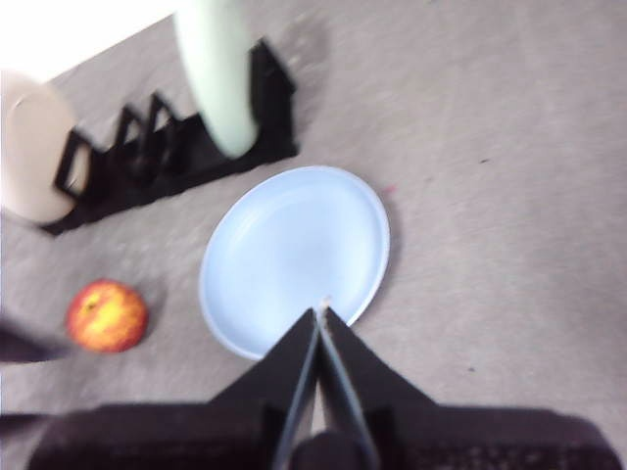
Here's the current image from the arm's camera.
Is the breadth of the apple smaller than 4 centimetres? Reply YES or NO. NO.
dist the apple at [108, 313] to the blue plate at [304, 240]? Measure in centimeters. About 20.5 centimetres.
